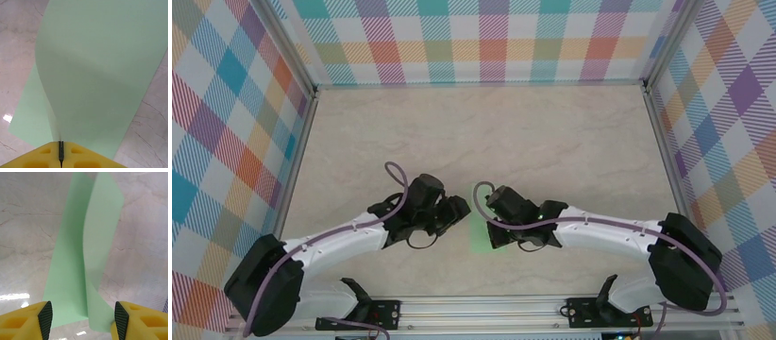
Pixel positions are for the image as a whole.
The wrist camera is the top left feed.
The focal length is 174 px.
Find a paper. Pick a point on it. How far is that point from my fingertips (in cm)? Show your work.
Where the fingertips would meet: pixel (61, 151), depth ≈ 9.3 cm
Paper: pixel (109, 59), depth ≈ 14.5 cm
Forward = object depth - fingertip depth = 14.5 - 9.3 = 5.2 cm
Right of the fingertips ≈ 4.1 cm
Down from the fingertips ≈ -5.8 cm
Distance = sqrt(forward^2 + right^2 + down^2) = sqrt(5.2^2 + 4.1^2 + (-5.8)^2) = 8.8 cm
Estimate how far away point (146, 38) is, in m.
0.138
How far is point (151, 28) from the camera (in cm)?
13.6
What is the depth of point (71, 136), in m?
0.154
